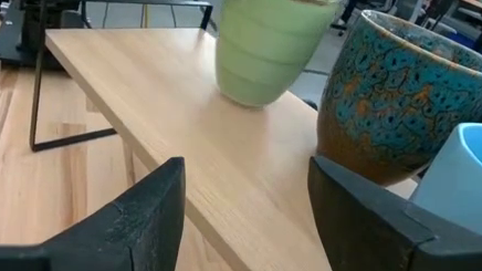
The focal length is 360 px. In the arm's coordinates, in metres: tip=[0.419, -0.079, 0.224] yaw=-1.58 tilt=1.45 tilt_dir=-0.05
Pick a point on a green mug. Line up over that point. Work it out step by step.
Green mug: pixel (270, 33)
Going straight down, the gripper lands: below the image
Offset right in the image ≈ 0.029 m
Offset up in the image ≈ 0.169 m
Image right, in the arm's axes = (cos(yaw), sin(yaw)) = (cos(-1.58), sin(-1.58)) = (-0.009, -1.000)
Image up, in the arm's axes = (-sin(yaw), cos(yaw)) = (1.000, -0.009)
Move = offset right × image right + offset up × image up = 0.029 × (-0.009, -1.000) + 0.169 × (1.000, -0.009) = (0.169, -0.031) m
Goal = tip + move = (0.419, -0.079) + (0.169, -0.031) = (0.588, -0.110) m
Length of the move = √(0.169² + (-0.031)²) = 0.172 m
Lined up before the move (within 0.02 m)? 0.172 ≥ 0.02, so no
